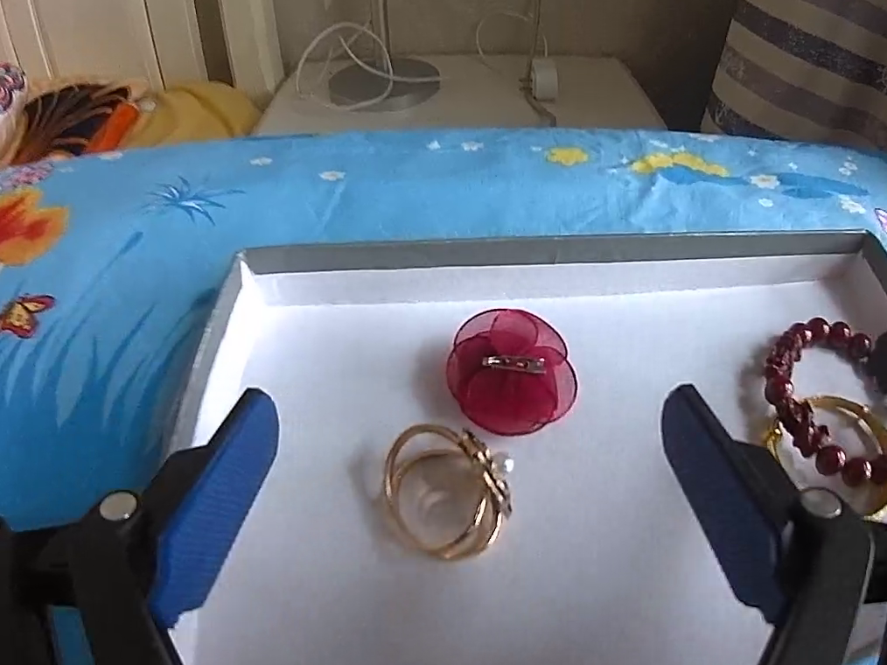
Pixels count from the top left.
The breadth of the red flower brooch is about 4 cm.
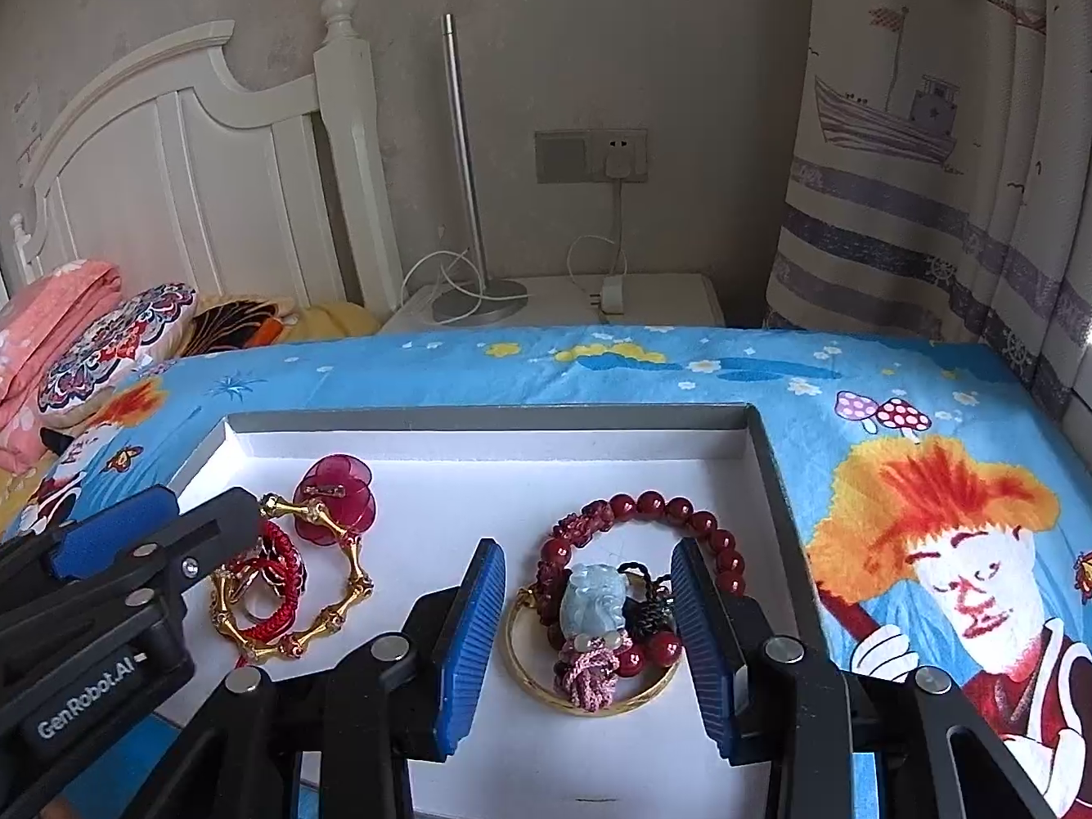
The breadth of the pale green jade pendant is about 2 cm.
